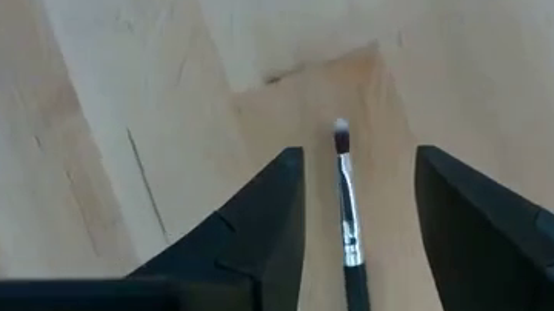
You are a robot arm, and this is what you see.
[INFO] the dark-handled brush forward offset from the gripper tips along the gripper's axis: 1.3 cm
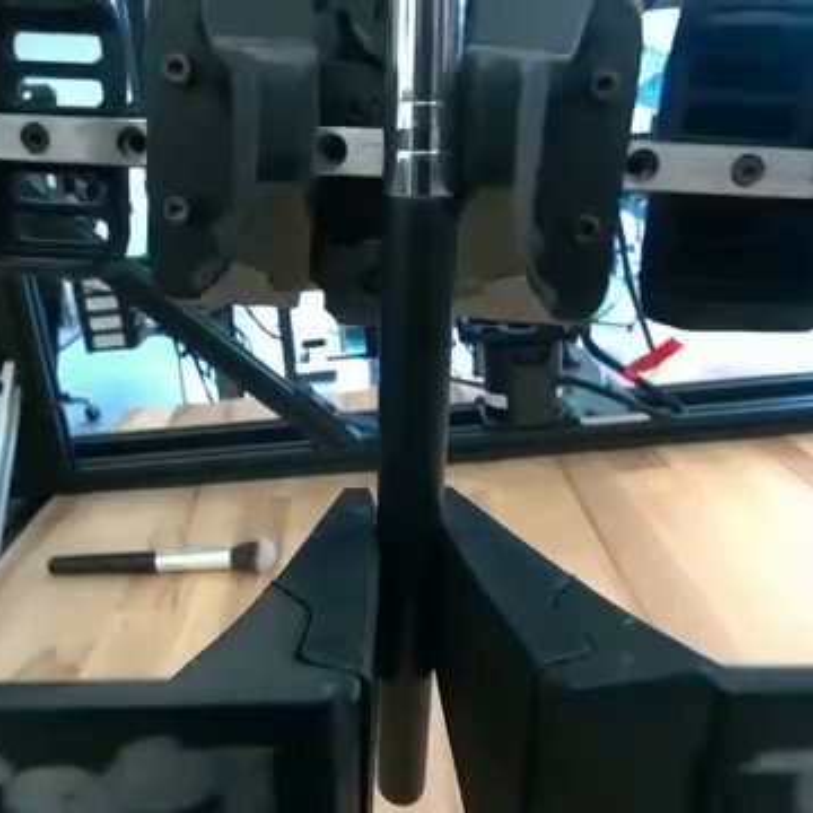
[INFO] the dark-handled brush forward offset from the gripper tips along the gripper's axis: 26.7 cm
